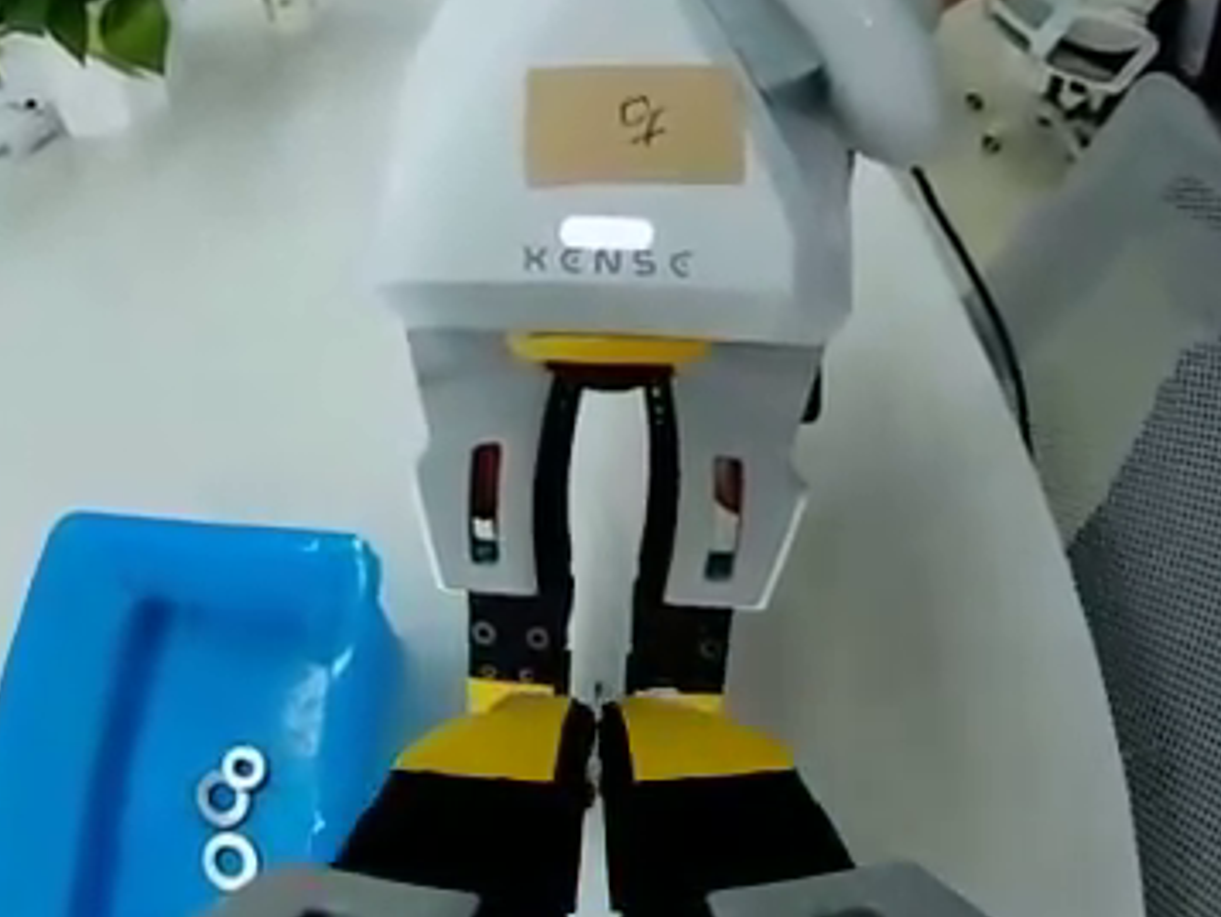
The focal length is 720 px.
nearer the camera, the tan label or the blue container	The tan label
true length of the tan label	2.5 cm
